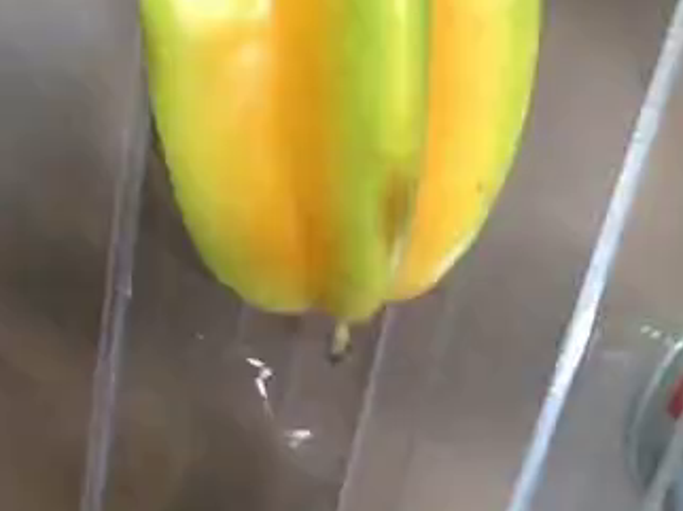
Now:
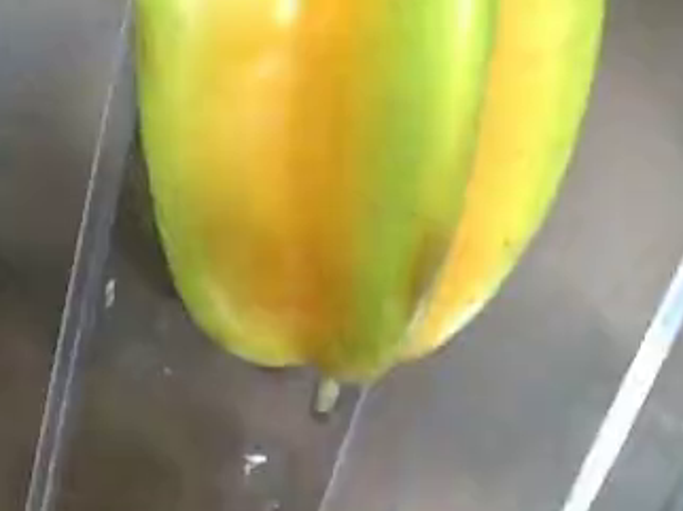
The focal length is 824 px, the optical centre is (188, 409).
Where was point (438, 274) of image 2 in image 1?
[410, 214]
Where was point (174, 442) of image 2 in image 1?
[212, 399]
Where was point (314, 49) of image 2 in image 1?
[287, 37]
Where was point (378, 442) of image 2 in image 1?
[398, 388]
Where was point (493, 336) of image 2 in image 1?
[494, 283]
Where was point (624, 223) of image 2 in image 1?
[607, 169]
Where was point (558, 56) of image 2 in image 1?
[499, 21]
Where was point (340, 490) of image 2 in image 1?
[367, 435]
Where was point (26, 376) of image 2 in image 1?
[78, 348]
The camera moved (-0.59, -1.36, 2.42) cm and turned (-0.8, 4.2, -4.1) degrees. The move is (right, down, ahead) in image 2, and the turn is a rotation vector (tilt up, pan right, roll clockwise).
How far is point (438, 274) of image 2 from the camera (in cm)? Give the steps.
In image 1: (410, 214)
Lens distortion: small
Corrected for the turn = (410, 214) rotated by (0.8, -4.2, 4.1) degrees = (360, 219)
Parallax in x = 360 − 438 = -78 px
Pixels from centre = 360 − 188 = 172 px
Depth = (focal length × move right − pixels from centre × move ahead) ÷ parallax = (824 × (-0.59) − 172 × 2.42) ÷ (-78) = (-486.16 − 416.24) ÷ (-78) = -902.4 ÷ (-78) = 11.6 cm
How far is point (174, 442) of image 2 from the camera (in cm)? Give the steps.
In image 1: (212, 399)
Lens distortion: small
Corrected for the turn = (212, 399) rotated by (0.8, -4.2, 4.1) degrees = (153, 387)
Parallax in y = 387 − 442 = -55 px
Pixels from centre = 387 − 409 = -22 px
Depth = (focal length × move down − pixels from centre × move ahead) ÷ parallax = (824 × (-1.36) − (-22) × 2.42) ÷ (-55) = (-1120.64 − (-53.24)) ÷ (-55) = -1067.4 ÷ (-55) = 19.4 cm
